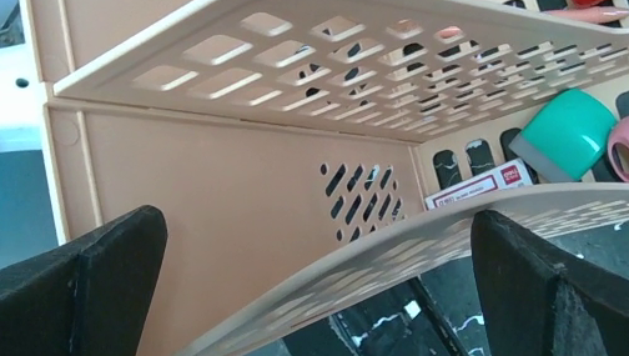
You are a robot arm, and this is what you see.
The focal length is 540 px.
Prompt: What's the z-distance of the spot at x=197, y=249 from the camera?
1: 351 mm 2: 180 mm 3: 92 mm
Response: 2

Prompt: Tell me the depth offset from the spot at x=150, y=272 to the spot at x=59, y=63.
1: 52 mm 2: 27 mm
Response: 2

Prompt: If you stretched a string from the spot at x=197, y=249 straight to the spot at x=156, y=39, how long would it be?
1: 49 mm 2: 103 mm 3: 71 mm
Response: 3

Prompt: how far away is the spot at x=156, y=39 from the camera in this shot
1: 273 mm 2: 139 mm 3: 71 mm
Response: 2

